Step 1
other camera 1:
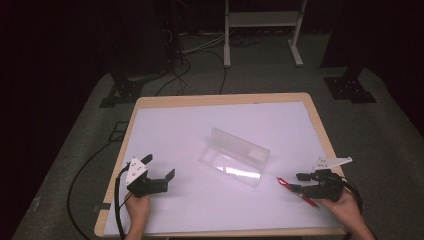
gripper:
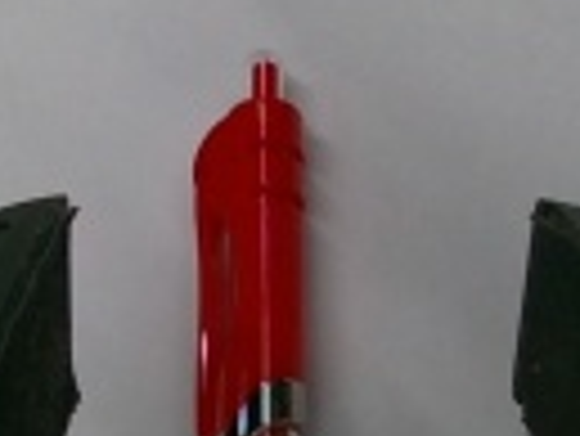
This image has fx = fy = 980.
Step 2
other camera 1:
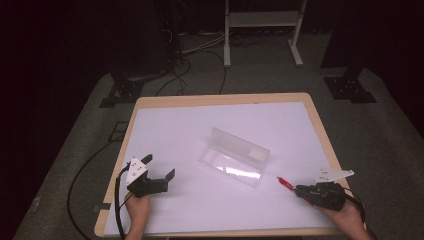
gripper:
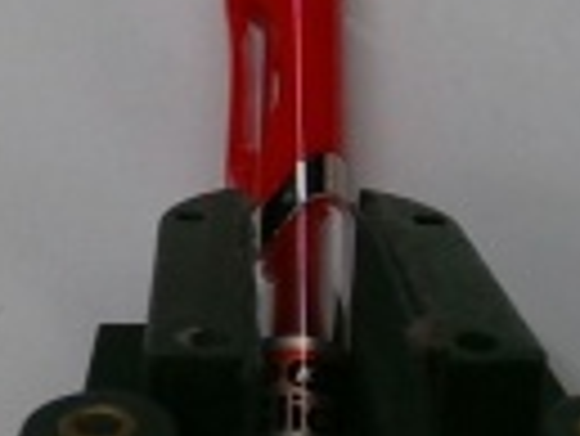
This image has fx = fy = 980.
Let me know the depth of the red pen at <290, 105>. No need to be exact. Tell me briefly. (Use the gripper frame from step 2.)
The camera is 103 millimetres from the red pen at <290, 105>.
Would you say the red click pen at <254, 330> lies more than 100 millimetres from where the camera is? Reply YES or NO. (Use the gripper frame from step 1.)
YES
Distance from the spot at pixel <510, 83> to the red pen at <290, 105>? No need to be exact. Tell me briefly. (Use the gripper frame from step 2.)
Roughly 41 millimetres.
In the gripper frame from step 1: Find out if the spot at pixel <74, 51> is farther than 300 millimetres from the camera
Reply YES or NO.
NO
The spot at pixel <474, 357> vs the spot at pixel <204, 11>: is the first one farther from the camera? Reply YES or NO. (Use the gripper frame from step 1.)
NO
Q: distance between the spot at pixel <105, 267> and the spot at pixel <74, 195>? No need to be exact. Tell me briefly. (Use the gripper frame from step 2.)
Around 12 millimetres, point to point.
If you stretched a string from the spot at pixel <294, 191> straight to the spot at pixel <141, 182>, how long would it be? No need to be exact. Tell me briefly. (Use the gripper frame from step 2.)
I'd say 35 millimetres.
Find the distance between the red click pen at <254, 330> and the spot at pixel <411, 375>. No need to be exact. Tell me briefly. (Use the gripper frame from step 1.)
About 22 millimetres apart.
